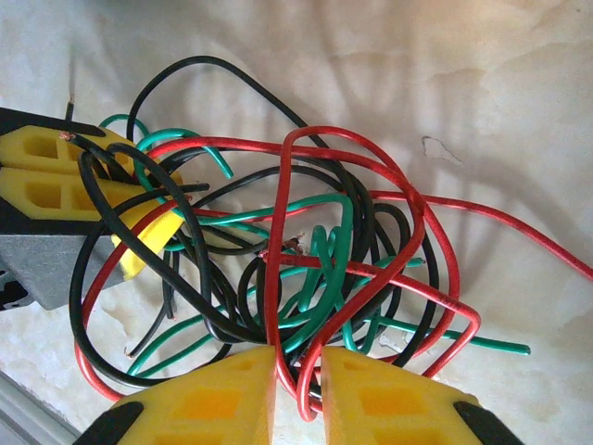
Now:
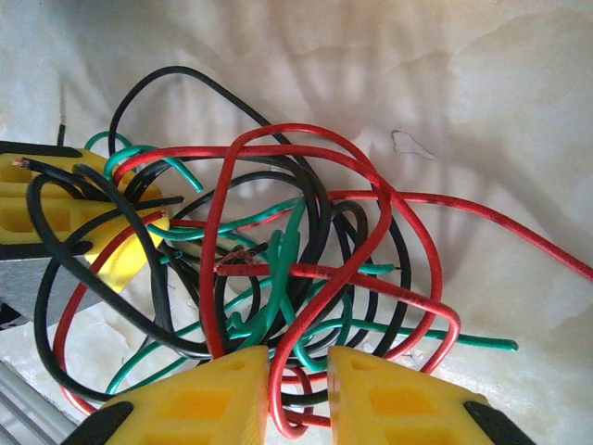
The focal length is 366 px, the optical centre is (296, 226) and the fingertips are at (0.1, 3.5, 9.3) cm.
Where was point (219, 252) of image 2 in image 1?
[239, 243]
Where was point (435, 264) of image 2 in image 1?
[452, 263]
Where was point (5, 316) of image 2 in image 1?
[9, 295]
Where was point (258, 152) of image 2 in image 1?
[304, 152]
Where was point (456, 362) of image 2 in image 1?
[469, 355]
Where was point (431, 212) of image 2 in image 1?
[452, 215]
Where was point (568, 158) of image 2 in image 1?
[583, 174]
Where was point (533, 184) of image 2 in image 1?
[550, 195]
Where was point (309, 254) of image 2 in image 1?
[355, 252]
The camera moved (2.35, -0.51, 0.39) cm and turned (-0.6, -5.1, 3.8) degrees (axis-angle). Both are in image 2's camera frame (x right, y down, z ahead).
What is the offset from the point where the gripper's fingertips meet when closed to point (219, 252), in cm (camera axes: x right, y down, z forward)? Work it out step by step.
Match in image 1: (239, 243)
Lens distortion: small
Corrected for the turn = (239, 243) rotated by (0.6, 5.1, -3.8) degrees = (273, 242)
Shift in x = 273 − 219 = 54 px
Pixels from centre = 273 − 296 = -23 px
Depth = (focal length × move right − pixels from centre × move ahead) ÷ shift = (366 × 2.35 − (-23) × 0.39) ÷ 54 = (860.1 − (-8.97)) ÷ 54 = 869.07 ÷ 54 = 16.1 cm
Right of the camera = (x − centre x) × depth ÷ focal length = (219 − 296) × 16.1 ÷ 366 = -3.4 cm
Down from the camera = (y − centre y) × depth ÷ focal length = (252 − 226) × 16.1 ÷ 366 = 1.1 cm
Offset = (right, down, depth) − fingertips = (-3.4, 1.1, 16.1) − (0.1, 3.5, 9.3) = (-3.5, -2.4, 6.8) cm
Would closing now pinch that exact spot? no
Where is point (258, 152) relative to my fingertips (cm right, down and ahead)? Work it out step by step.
Match in image 1: (304, 152)
Lens distortion: small
Corrected for the turn = (304, 152) rotated by (0.6, 5.1, -3.8) degrees = (332, 146)
Shift in x = 332 − 258 = 74 px
Pixels from centre = 332 − 296 = 36 px
Depth = (focal length × move right − pixels from centre × move ahead) ÷ shift = (366 × 2.35 − 36 × 0.39) ÷ 74 = (860.1 − 14.04) ÷ 74 = 846.06 ÷ 74 = 11.4 cm
Right of the camera = (x − centre x) × depth ÷ focal length = (258 − 296) × 11.4 ÷ 366 = -1.2 cm
Down from the camera = (y − centre y) × depth ÷ focal length = (152 − 226) × 11.4 ÷ 366 = -2.3 cm
Offset = (right, down, depth) − fingertips = (-1.2, -2.3, 11.4) − (0.1, 3.5, 9.3) = (-1.3, -5.8, 2.1) cm
Would closing now pinch that exact spot? no
